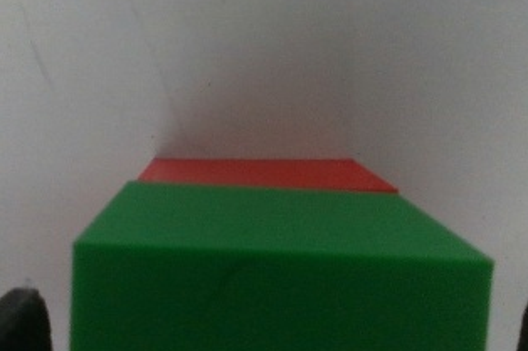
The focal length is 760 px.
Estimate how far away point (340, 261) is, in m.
0.100
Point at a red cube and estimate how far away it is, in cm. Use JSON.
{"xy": [269, 173], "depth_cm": 16.7}
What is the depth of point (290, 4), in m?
0.178
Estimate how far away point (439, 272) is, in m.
0.104
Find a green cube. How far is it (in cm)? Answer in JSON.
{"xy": [278, 330], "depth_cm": 10.0}
